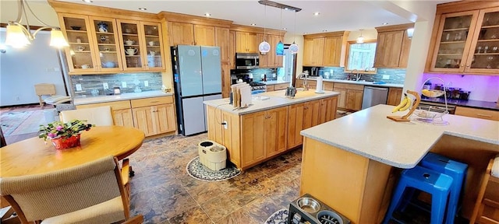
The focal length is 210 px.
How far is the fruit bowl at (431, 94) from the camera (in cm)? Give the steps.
Edges: (421, 92), (444, 93)
Physical span ~ 23.1 cm
Apparent span = sqrt((444 - 421)**2 + (93 - 92)**2) = 23 px
Depth = focal length * physical span / apparent span = 210 * 23.1 / 23 = 210.9 cm
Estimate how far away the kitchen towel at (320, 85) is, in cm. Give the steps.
Edges: (319, 76), (319, 93)
Physical span ~ 32.6 cm
Apparent span = 93 - 76 = 17 px
Depth = focal length * physical span / apparent span = 210 * 32.6 / 17 = 402.7 cm
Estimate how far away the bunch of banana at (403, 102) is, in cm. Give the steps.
Edges: (406, 93), (392, 112)
Physical span ~ 24.3 cm
Apparent span = sqrt((406 - 392)**2 + (112 - 93)**2) = 24 px
Depth = focal length * physical span / apparent span = 210 * 24.3 / 24 = 212.6 cm
